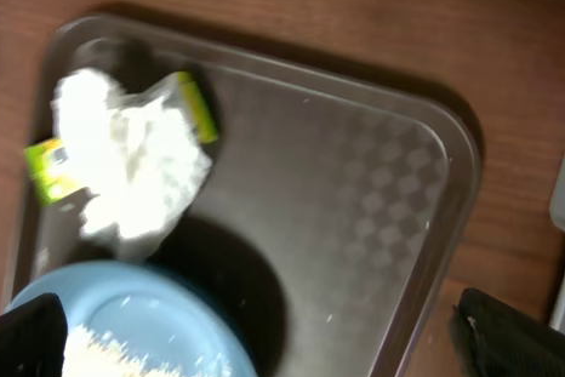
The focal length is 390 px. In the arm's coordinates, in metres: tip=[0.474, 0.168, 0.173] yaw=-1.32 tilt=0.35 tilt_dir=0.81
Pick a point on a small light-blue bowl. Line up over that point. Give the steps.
Small light-blue bowl: pixel (123, 300)
Where the gripper would land: (303, 199)
Offset right in the image ≈ -0.136 m
Offset up in the image ≈ -0.085 m
Image right, in the arm's axes = (cos(yaw), sin(yaw)) = (cos(-1.32), sin(-1.32)) = (0.248, -0.969)
Image up, in the arm's axes = (-sin(yaw), cos(yaw)) = (0.969, 0.248)
Move = offset right * image right + offset up * image up = -0.136 * (0.248, -0.969) + (-0.085) * (0.969, 0.248) = (-0.116, 0.111) m
Target = tip + move = (0.474, 0.168) + (-0.116, 0.111) = (0.358, 0.279) m
Distance to move = sqrt((-0.116)^2 + 0.111^2) = 0.161 m
Lined up already (within 0.02 m)? 0.161 >= 0.02, so no
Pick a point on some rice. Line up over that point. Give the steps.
Rice: pixel (106, 376)
Where the gripper would land: (303, 199)
Offset right in the image ≈ -0.155 m
Offset up in the image ≈ -0.152 m
Image right, in the arm's axes = (cos(yaw), sin(yaw)) = (cos(-1.32), sin(-1.32)) = (0.248, -0.969)
Image up, in the arm's axes = (-sin(yaw), cos(yaw)) = (0.969, 0.248)
Move = offset right * image right + offset up * image up = -0.155 * (0.248, -0.969) + (-0.152) * (0.969, 0.248) = (-0.186, 0.112) m
Target = tip + move = (0.474, 0.168) + (-0.186, 0.112) = (0.288, 0.280) m
Distance to move = sqrt((-0.186)^2 + 0.112^2) = 0.217 m
Lined up already (within 0.02 m)? 0.217 >= 0.02, so no
